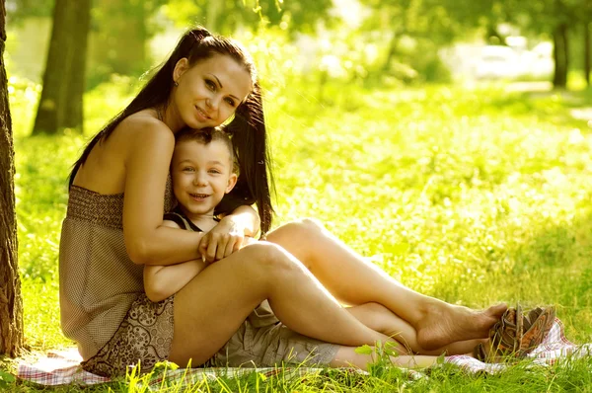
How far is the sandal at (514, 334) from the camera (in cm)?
652.0
